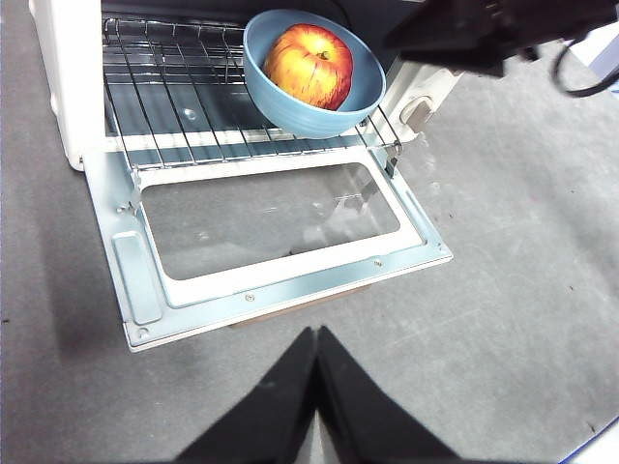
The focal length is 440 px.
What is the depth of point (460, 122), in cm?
64.2
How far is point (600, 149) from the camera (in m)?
0.754
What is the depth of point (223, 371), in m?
0.330
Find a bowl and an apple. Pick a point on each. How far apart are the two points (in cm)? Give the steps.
Bowl: pixel (314, 118), depth ≈ 32.6 cm
Apple: pixel (309, 66), depth ≈ 33.2 cm
Offset across the image ≈ 4.1 cm
Depth offset = 33.2 - 32.6 = 0.6 cm
Total distance = √(offset across the image² + depth offset²) = √(4.1² + 0.6²) = 4.1 cm
